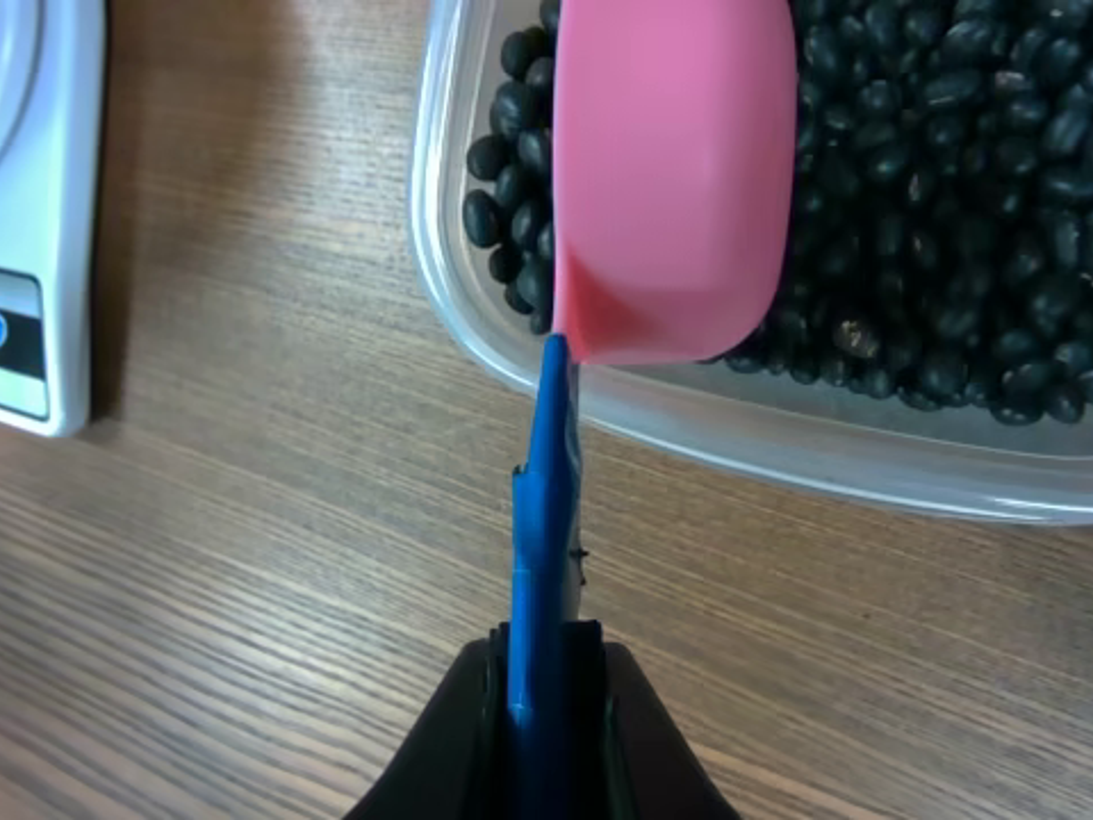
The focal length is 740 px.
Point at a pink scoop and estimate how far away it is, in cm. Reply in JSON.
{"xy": [677, 67], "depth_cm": 10.3}
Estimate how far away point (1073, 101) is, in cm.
14.3
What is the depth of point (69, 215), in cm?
26.0
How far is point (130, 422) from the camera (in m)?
0.284
